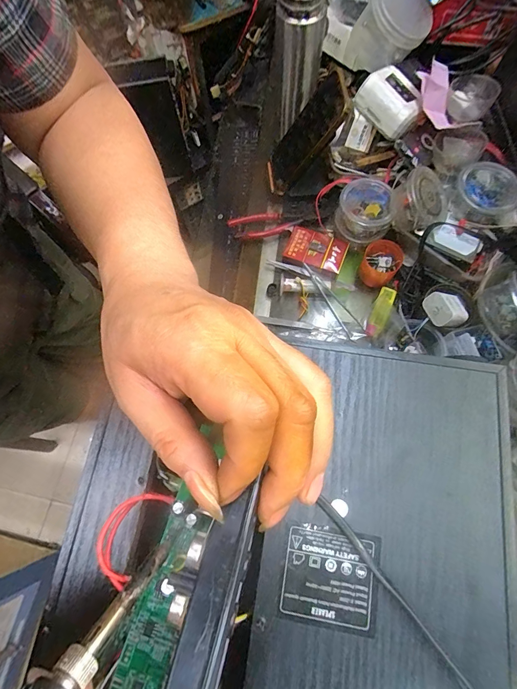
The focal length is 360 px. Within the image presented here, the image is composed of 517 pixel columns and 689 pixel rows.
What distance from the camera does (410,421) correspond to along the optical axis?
226 millimetres

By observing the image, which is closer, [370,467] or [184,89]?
[370,467]

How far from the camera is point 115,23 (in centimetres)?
94.4

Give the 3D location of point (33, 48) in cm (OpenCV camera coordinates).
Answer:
(-15.6, -20.5, 25.0)

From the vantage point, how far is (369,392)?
0.765ft

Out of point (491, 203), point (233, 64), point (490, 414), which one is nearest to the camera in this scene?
point (490, 414)

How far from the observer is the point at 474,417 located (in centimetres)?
22.7

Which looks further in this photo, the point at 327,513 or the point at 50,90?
the point at 50,90

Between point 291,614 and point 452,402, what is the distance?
0.15m

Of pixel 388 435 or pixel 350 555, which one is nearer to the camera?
pixel 350 555

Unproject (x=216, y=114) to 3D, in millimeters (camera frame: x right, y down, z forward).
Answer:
(-100, -551, 865)

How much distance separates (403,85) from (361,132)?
0.235 feet

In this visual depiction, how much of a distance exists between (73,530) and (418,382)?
9.04 inches

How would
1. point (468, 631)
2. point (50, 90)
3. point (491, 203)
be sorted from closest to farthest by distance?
point (468, 631) → point (50, 90) → point (491, 203)

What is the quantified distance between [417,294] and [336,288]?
0.369 ft

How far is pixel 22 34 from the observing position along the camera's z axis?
242 mm

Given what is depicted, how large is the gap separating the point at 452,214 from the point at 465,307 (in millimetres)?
131

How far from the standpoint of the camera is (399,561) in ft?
0.67

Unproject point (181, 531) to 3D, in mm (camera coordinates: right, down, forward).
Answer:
(-39, 95, 184)

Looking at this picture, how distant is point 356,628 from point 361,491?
0.224 feet

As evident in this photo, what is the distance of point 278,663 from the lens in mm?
189

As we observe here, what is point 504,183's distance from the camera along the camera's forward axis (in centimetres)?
46.5

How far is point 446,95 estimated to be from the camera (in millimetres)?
510
